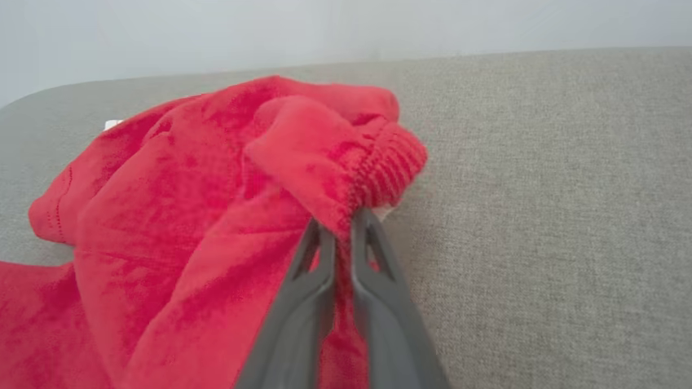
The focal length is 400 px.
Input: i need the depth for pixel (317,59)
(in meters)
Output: 0.487 meters
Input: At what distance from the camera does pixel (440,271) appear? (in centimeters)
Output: 14.7 centimeters
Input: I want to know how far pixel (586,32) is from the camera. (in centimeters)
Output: 37.5 centimeters
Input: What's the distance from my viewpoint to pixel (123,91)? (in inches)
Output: 12.8 inches
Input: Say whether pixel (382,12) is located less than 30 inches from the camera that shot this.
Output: yep
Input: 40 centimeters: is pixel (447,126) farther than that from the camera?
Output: nope
